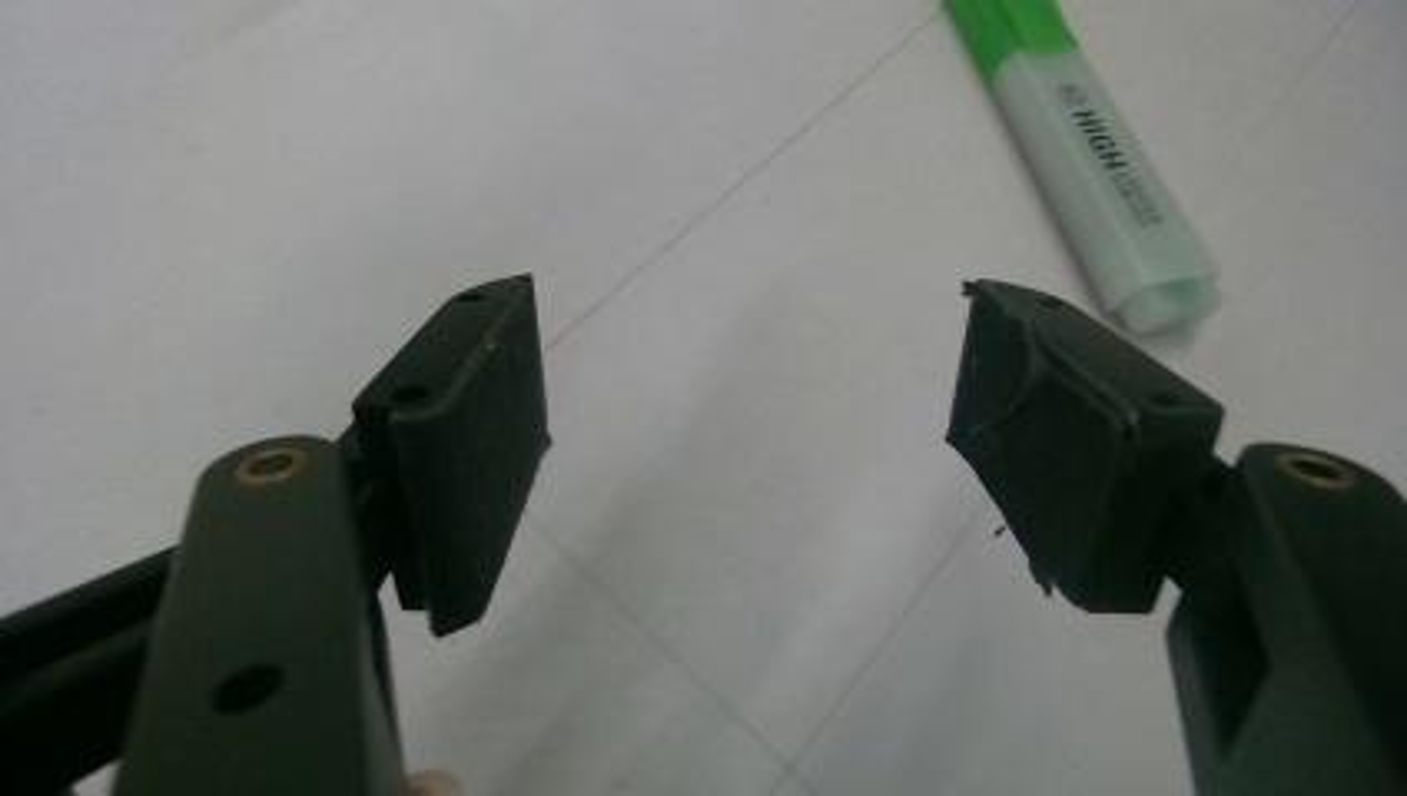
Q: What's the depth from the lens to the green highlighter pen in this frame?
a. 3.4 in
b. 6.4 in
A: b
